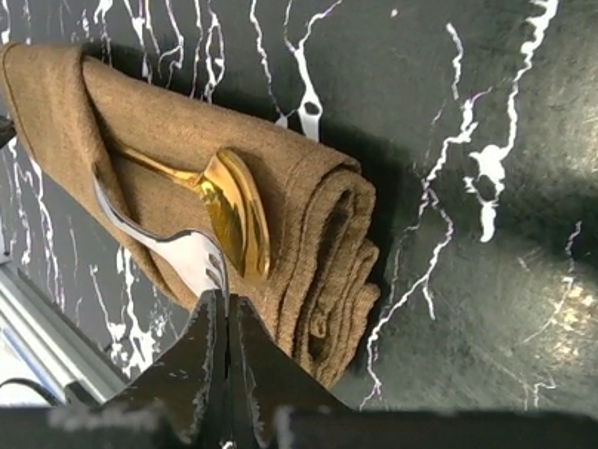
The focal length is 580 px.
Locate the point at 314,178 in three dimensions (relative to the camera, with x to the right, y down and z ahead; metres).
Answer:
(0.004, -0.014, 0.174)

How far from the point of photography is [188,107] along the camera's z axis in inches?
8.84

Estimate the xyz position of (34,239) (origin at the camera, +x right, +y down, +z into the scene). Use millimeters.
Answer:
(-213, 12, 446)

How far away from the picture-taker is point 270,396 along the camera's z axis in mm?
82

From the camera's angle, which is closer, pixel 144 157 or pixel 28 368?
pixel 144 157

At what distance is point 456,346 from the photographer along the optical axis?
0.591 feet

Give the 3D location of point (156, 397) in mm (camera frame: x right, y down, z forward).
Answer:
(-20, 25, 80)

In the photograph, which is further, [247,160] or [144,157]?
[144,157]

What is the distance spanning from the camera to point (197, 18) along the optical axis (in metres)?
0.234

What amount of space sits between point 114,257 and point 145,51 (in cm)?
13.3

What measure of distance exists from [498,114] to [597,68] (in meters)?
0.025

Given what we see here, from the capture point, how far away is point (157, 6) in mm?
253

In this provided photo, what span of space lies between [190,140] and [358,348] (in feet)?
0.329

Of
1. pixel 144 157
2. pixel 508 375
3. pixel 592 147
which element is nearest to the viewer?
pixel 592 147

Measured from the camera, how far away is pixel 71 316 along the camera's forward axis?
422mm

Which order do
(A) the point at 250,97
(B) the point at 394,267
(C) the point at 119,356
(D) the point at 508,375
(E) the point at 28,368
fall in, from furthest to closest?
(E) the point at 28,368 > (C) the point at 119,356 > (A) the point at 250,97 > (B) the point at 394,267 > (D) the point at 508,375

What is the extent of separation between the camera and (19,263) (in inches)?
19.21

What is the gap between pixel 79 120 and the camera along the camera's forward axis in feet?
0.892

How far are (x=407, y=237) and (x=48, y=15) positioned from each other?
0.889ft

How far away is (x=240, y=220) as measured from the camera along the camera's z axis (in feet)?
0.622

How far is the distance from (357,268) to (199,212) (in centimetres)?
7.7

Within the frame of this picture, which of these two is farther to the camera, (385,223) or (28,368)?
(28,368)
